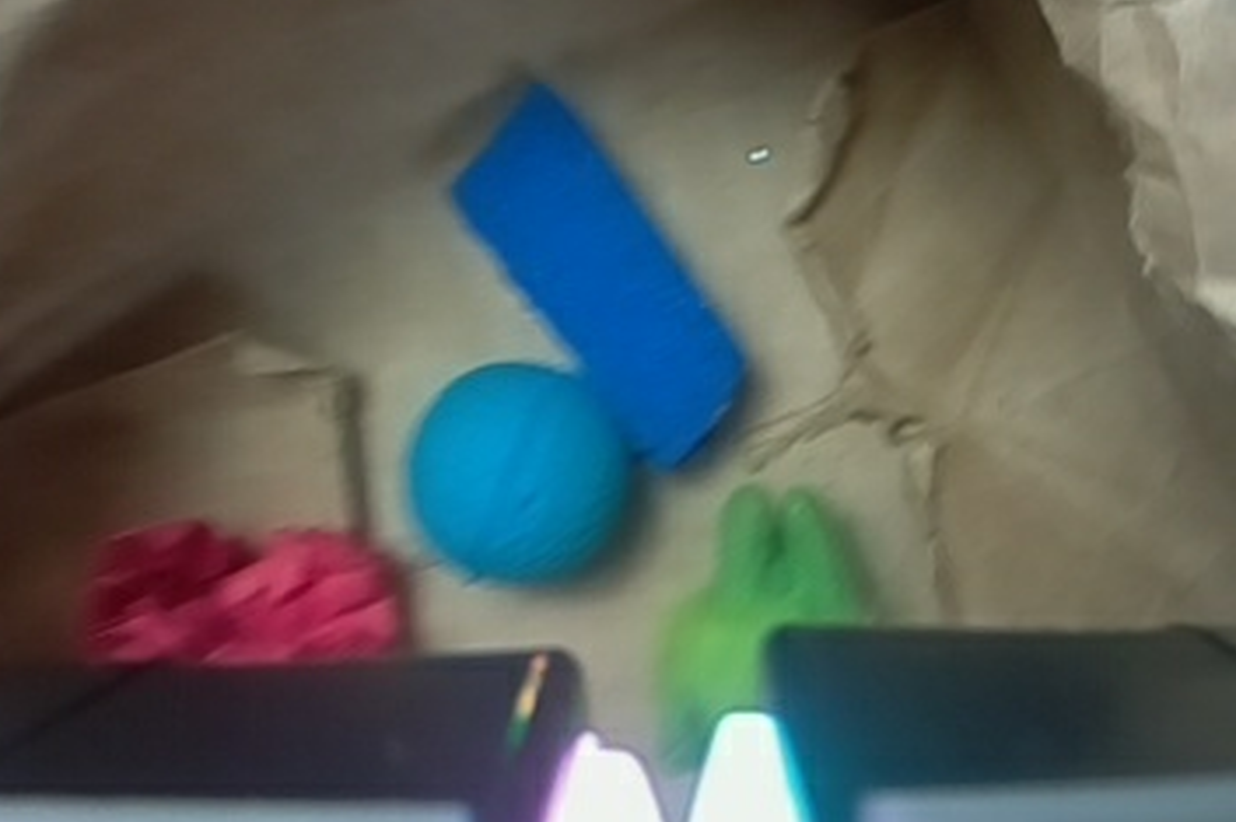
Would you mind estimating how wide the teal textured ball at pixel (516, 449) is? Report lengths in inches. 1.5 in
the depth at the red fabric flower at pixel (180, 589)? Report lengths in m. 0.200 m
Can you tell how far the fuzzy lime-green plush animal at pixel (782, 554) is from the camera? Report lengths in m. 0.200 m
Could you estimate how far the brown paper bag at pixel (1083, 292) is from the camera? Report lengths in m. 0.214 m
